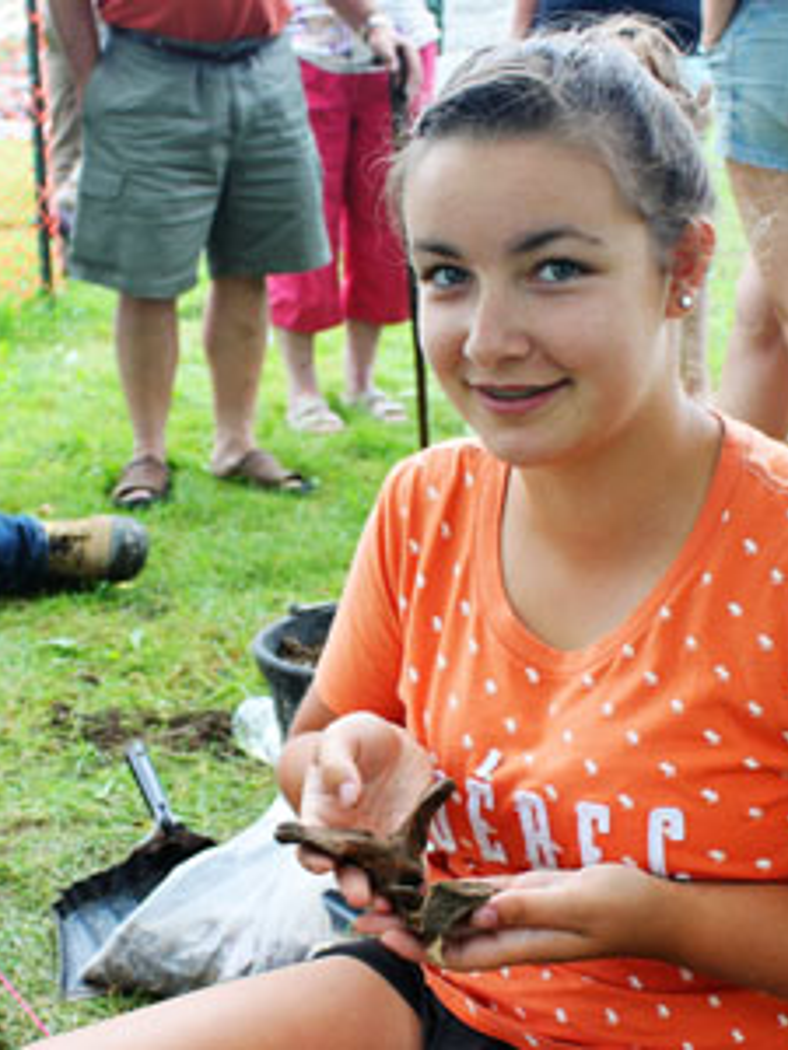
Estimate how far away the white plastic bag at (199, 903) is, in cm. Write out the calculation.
Edge pixels: (91, 987), (295, 850)
True size ≈ 34.8 cm
Size in pixels = √((295 − 91)² + (987 − 850)²) = 246 px
Focal length ≈ 1530 px
Depth = focal length × true size ÷ size in pixels = 1530 × 34.8 ÷ 246 = 216.4 cm
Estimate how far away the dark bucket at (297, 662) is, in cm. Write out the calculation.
Edge pixels: (332, 602), (283, 739)
True size ≈ 26.0 cm
Size in pixels = √((332 − 283)² + (739 − 602)²) = 145 px
Depth = focal length × true size ÷ size in pixels = 1530 × 26.0 ÷ 145 = 274.3 cm
